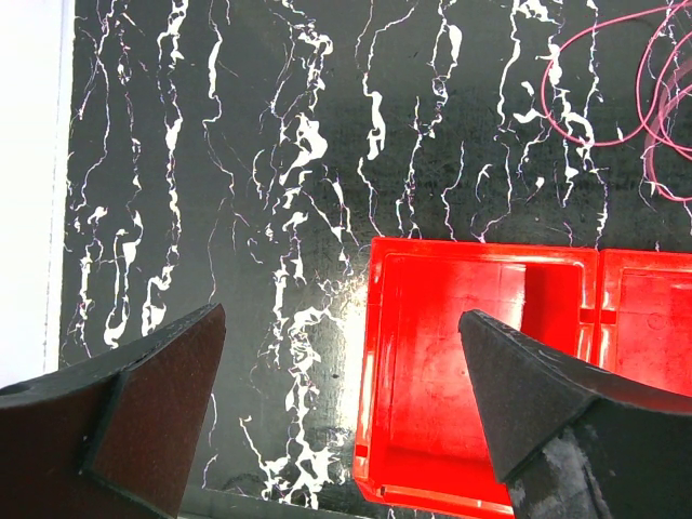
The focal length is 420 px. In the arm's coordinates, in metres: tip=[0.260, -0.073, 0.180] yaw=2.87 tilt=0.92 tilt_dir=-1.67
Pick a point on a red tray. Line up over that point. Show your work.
Red tray: at (422, 451)
Spot straight below the gripper: (379, 302)
Gap right in the picture: about 0.021 m
Gap up in the picture: about -0.113 m
Picture right, in the arm's axes = (cos(yaw), sin(yaw)) = (cos(2.87), sin(2.87)) = (-0.963, 0.268)
Picture up, in the arm's axes = (-sin(yaw), cos(yaw)) = (-0.268, -0.963)
Move = gap right * picture right + gap up * picture up = 0.021 * (-0.963, 0.268) + (-0.113) * (-0.268, -0.963) = (0.010, 0.114) m
Goal = tip + move = (0.260, -0.073) + (0.010, 0.114) = (0.270, 0.041) m
Length of the move = sqrt(0.010^2 + 0.114^2) = 0.114 m
Lined up already (within 0.02 m)? 0.114 >= 0.02, so no
